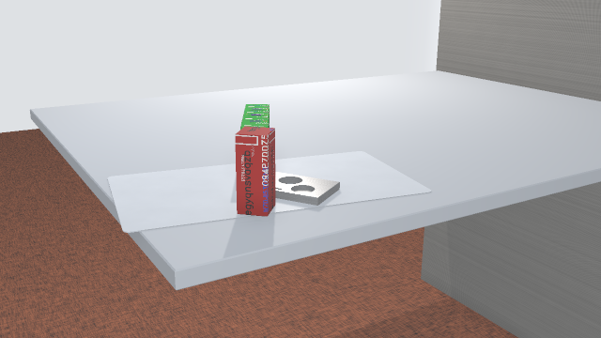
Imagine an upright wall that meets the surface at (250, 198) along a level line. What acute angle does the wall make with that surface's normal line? About 90 degrees.
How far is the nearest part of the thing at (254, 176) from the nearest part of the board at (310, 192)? About 0.030 meters.
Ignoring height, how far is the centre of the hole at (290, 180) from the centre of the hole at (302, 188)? About 0.049 meters.
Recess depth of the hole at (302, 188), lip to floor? About 0.007 meters.
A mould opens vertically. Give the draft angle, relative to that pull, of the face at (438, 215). About 0 degrees.
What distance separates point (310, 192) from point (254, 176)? About 0.119 meters.
